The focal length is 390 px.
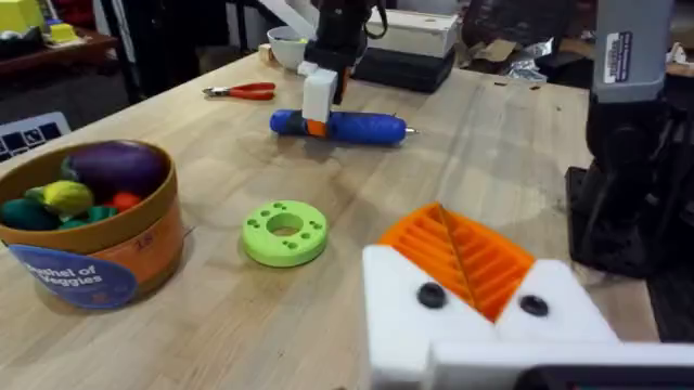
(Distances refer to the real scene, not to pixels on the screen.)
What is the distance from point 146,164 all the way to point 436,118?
489mm

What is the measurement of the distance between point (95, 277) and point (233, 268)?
0.380 feet

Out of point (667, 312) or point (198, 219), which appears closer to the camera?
point (667, 312)

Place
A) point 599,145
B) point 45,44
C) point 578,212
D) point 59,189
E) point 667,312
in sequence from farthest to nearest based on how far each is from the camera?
point 45,44 → point 578,212 → point 599,145 → point 667,312 → point 59,189

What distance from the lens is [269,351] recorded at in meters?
0.31

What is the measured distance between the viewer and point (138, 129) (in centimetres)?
61.5

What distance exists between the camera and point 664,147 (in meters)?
0.39

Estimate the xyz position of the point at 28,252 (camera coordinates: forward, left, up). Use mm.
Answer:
(284, 226, -39)

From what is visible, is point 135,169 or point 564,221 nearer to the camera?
point 135,169

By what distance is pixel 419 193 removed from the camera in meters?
0.50

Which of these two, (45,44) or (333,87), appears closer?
(333,87)

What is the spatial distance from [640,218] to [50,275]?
0.57 metres

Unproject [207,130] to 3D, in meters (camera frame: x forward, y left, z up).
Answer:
(0.621, 0.214, 0.108)

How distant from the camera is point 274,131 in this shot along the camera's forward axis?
23.88 inches

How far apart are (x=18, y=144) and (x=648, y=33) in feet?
5.27

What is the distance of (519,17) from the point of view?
5.697 ft

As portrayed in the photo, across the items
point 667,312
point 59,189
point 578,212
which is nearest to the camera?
point 59,189

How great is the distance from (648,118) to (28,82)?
12.749 ft

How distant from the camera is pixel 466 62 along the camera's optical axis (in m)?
1.51

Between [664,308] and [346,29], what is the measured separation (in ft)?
1.44

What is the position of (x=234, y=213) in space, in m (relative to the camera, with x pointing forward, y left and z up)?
(0.454, 0.125, -0.017)

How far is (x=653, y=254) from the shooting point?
0.41m

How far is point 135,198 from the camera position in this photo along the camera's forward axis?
1.177 ft
